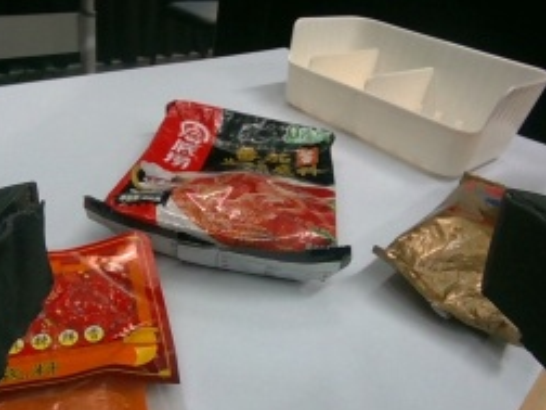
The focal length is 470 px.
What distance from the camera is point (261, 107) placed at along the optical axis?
0.53m

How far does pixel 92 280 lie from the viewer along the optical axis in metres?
0.23

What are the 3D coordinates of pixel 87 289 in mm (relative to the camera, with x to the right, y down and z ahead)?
(-94, 43, 230)

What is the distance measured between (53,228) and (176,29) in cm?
263.3

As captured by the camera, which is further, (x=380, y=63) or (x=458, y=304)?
(x=380, y=63)

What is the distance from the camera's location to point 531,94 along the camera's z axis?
1.467 feet

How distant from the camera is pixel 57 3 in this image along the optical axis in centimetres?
197.7

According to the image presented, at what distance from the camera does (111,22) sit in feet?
7.82

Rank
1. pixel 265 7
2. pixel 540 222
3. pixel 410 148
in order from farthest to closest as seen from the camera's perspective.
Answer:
1. pixel 265 7
2. pixel 410 148
3. pixel 540 222

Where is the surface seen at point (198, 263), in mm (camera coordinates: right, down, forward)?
(-44, 34, 271)

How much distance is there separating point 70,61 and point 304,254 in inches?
90.82

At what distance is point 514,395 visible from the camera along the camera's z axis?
0.815ft

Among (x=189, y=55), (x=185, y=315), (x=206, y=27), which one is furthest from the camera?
(x=189, y=55)

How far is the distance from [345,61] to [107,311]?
0.42 m

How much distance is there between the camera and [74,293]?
0.744 ft

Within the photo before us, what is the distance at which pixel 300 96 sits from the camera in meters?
0.52

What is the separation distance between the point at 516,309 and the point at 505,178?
42.1 cm

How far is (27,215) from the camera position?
0.07 m

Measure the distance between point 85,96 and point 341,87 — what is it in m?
0.26

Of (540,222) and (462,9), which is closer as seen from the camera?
(540,222)

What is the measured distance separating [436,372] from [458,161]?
233 mm

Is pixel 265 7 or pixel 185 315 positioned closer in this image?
pixel 185 315

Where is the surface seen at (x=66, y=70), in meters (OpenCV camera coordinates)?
(-1.019, -0.662, 2.194)
